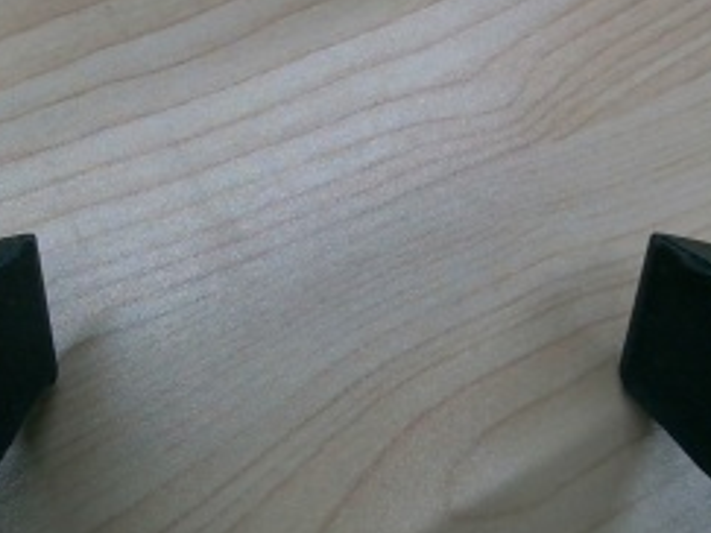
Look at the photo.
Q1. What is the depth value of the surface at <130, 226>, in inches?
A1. Around 4.1 inches.

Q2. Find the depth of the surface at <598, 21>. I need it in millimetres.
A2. Depth: 132 millimetres.

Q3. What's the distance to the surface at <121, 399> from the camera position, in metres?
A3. 0.092 metres or so.

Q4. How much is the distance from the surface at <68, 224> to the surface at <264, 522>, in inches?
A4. About 2.3 inches, straight-line.

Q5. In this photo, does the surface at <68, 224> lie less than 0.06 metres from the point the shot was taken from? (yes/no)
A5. No

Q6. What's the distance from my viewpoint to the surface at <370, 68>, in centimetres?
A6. That's 12.1 centimetres.

